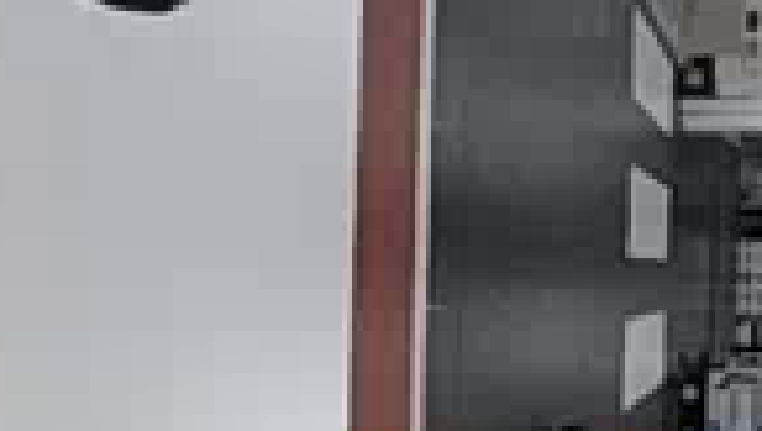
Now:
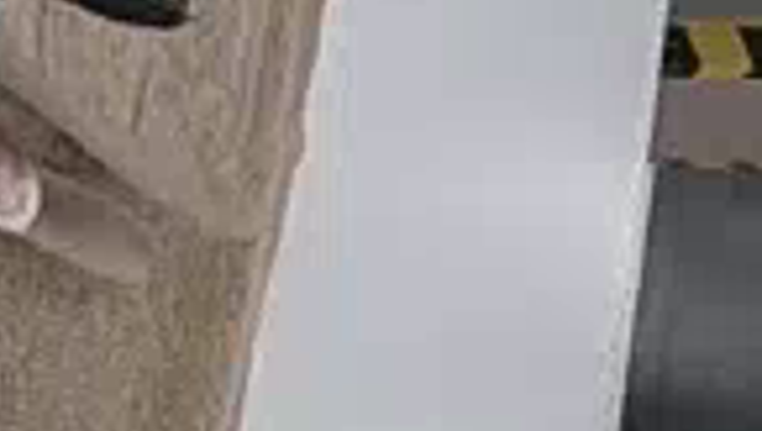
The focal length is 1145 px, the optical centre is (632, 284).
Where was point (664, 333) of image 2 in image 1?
[471, 126]
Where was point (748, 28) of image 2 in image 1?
out of view
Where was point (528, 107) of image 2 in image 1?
out of view
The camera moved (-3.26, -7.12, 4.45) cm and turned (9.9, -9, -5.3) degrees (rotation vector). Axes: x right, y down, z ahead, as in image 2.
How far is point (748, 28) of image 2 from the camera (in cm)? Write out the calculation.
Match in image 1: out of view, so can't triangulate
Estimated depth ≈ 225.5 cm
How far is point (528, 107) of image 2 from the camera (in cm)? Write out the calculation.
Match in image 1: out of view, so can't triangulate
Estimated depth ≈ 45.6 cm
